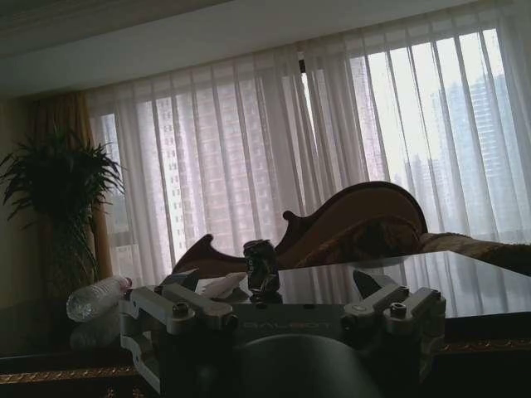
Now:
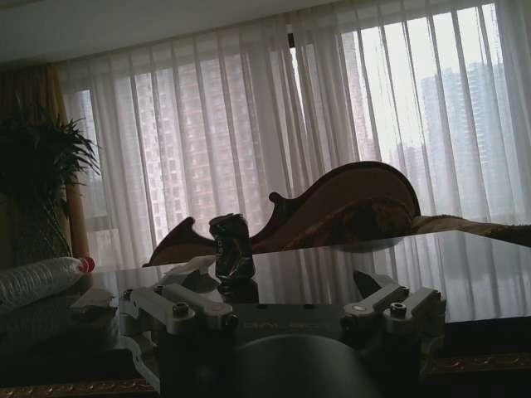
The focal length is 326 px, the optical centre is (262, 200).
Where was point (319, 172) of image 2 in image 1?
[330, 191]
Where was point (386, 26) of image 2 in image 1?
[392, 52]
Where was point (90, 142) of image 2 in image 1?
[115, 164]
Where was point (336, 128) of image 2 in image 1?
[346, 148]
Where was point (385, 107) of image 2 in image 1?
[392, 128]
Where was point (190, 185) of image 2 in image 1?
[207, 204]
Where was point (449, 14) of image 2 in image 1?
[451, 40]
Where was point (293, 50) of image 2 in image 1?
[304, 75]
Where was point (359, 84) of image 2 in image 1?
[367, 107]
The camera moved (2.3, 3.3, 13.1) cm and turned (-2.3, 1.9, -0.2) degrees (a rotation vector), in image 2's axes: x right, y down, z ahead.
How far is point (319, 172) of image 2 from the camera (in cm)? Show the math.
Match in image 1: (330, 191)
Lens distortion: small
Without the rotation = (330, 191) rotated by (2.3, -1.9, 0.2) degrees = (319, 178)
Parallax in y = 178 - 172 = 6 px, too small to triangulate
Depth by eye ~ 250.2 cm
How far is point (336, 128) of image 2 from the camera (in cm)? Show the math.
Match in image 1: (346, 148)
Lens distortion: small
Without the rotation = (346, 148) rotated by (2.3, -1.9, 0.2) degrees = (335, 135)
Parallax in y = 135 - 128 = 7 px, too small to triangulate
Depth by eye ~ 250.6 cm
